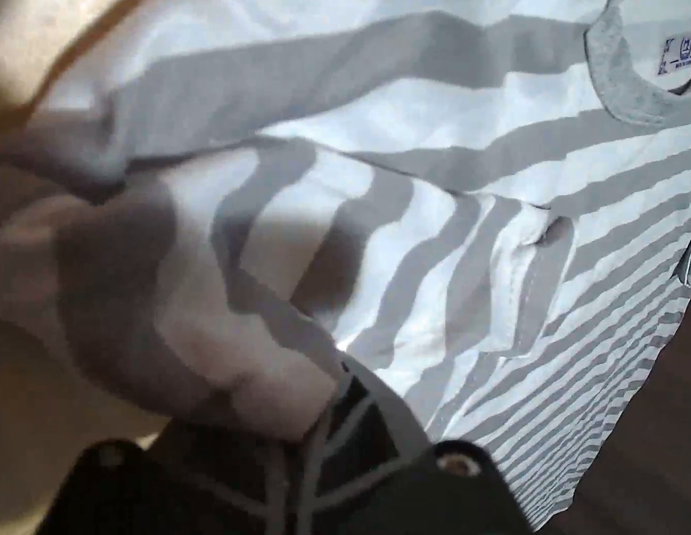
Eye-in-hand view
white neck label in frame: yes
